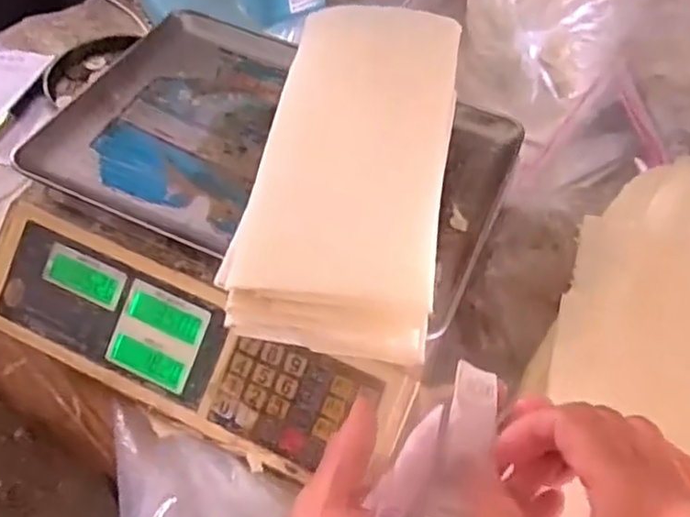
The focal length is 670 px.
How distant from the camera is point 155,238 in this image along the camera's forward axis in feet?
1.587

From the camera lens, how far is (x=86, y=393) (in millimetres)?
510

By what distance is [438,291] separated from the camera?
1.486ft

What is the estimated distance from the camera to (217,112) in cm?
54.6

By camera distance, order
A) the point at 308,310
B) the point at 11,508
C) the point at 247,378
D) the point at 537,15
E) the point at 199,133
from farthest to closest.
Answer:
the point at 11,508, the point at 537,15, the point at 199,133, the point at 247,378, the point at 308,310

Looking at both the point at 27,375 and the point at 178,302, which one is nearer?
the point at 178,302

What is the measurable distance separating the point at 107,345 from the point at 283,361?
13.3cm

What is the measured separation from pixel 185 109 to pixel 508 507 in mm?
412

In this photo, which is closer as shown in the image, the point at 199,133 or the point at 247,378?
the point at 247,378

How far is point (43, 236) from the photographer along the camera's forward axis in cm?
50.3

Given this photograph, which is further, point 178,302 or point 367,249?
point 178,302

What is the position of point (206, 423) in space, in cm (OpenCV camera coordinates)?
(-9.6, 11.5, 47.2)

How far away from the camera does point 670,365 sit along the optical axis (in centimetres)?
47.7

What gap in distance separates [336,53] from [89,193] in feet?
0.660

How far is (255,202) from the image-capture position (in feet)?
1.369

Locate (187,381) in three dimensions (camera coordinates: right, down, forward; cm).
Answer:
(-11.1, 8.7, 47.7)

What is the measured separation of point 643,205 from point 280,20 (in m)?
0.405

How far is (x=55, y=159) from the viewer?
488mm

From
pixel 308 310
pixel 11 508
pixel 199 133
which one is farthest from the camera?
pixel 11 508

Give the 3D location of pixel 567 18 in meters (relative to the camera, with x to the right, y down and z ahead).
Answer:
(0.226, -0.244, 0.670)

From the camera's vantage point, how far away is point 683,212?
1.789ft

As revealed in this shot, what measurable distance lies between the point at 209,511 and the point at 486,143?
346 mm

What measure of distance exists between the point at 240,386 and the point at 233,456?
1.91 inches
